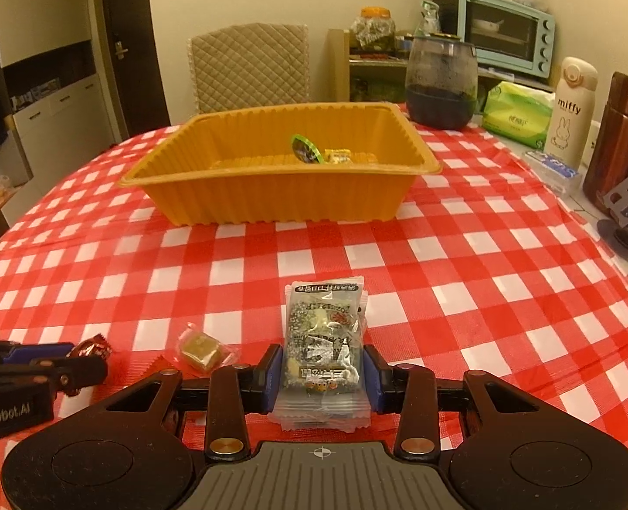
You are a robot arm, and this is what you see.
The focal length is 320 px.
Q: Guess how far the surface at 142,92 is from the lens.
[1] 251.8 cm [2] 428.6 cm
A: 1
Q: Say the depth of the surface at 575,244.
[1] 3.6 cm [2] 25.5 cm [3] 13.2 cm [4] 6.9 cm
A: 2
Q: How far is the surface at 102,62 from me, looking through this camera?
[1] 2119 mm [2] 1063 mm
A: 1
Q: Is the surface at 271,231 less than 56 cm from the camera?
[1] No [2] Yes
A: 2
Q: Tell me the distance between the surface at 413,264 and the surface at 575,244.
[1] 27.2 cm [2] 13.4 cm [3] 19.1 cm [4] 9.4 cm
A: 3
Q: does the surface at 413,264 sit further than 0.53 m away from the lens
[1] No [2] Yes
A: 1
